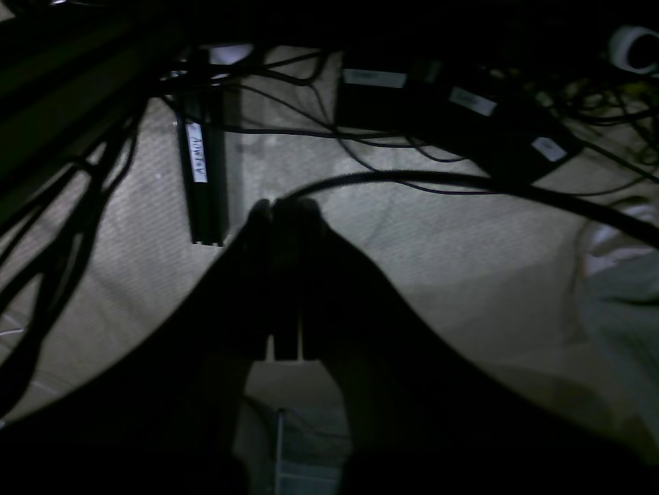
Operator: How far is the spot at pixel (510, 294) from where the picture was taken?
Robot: approximately 84.7 centimeters
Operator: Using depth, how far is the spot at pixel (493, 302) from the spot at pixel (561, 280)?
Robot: approximately 14.4 centimeters
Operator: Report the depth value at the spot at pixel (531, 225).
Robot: approximately 74.1 centimeters
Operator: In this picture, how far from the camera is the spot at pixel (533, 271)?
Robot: approximately 80.8 centimeters
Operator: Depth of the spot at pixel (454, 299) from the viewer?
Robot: approximately 85.1 centimeters
